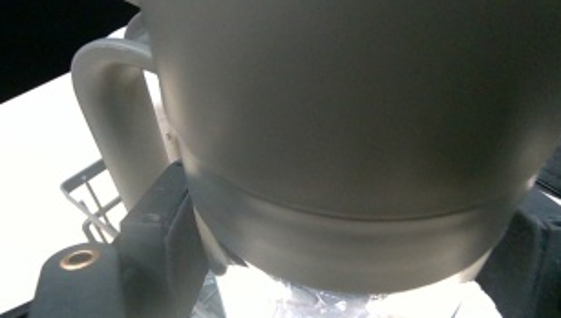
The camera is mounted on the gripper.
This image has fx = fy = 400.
Need depth of the surface at (35, 121) from the camera. Answer: Approximately 46 centimeters.
What depth does the camera see the side handle at (116, 117) at? Answer: Approximately 9 centimeters.
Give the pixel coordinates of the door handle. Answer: Not found.
